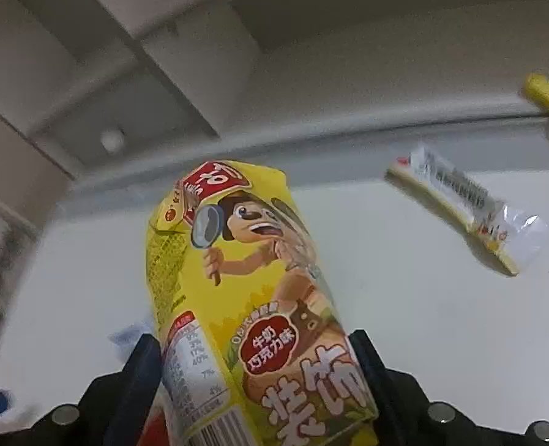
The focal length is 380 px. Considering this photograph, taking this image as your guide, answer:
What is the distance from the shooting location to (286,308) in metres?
0.096

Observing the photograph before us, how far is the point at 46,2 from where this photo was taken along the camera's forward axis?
36.8 cm

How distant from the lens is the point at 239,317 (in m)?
0.098

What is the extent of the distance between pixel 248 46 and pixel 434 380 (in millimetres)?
362

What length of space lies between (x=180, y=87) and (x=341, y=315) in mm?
222

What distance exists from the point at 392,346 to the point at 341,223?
0.081 metres

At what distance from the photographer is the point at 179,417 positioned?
90 mm

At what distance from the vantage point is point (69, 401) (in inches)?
9.71

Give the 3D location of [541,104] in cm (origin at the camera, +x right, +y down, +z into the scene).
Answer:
(17.0, -7.8, 18.6)

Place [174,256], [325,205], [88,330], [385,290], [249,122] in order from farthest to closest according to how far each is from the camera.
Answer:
[249,122] > [88,330] > [325,205] > [385,290] > [174,256]

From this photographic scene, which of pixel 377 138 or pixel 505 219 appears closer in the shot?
pixel 505 219

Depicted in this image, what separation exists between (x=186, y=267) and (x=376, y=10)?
33.1cm

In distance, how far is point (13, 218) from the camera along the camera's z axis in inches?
48.98

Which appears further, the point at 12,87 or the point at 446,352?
the point at 12,87

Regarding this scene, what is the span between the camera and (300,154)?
27.1cm

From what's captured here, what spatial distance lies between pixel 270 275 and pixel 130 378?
47mm

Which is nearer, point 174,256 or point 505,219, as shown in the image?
point 174,256

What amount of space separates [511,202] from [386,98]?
0.126m

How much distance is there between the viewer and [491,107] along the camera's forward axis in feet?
0.682

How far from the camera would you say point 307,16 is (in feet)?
1.142

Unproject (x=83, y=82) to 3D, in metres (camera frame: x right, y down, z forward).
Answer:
(-0.198, -0.153, 0.341)

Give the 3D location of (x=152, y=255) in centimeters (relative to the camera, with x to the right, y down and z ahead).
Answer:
(-4.6, 1.2, 13.5)

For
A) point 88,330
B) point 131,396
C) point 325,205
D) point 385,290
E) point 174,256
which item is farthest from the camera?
point 88,330
